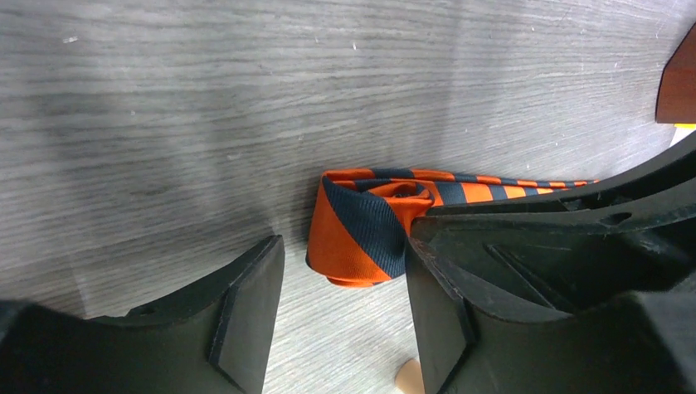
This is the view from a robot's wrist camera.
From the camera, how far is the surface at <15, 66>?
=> 8.6 centimeters
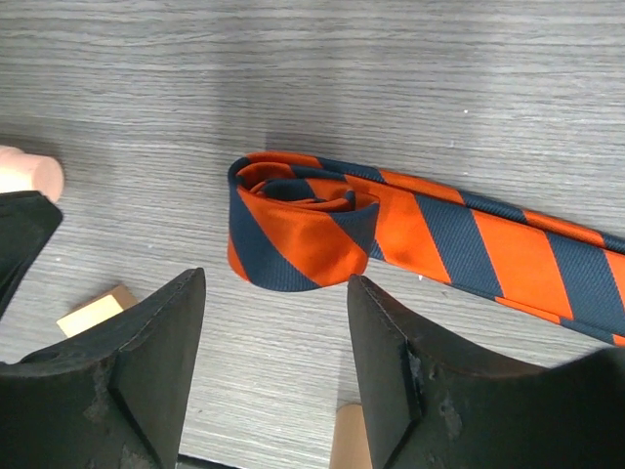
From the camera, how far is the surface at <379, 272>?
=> 21.2 centimeters
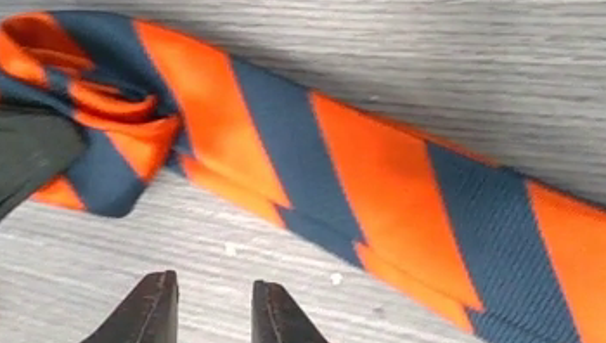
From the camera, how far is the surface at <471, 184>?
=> 18.0 centimeters
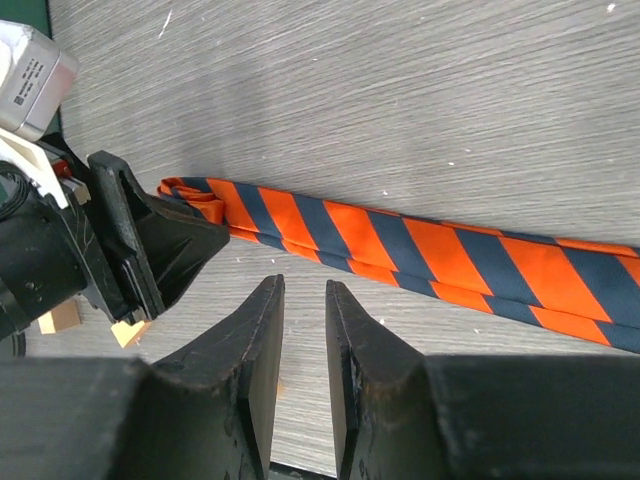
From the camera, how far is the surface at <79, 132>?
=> 42.9 centimeters
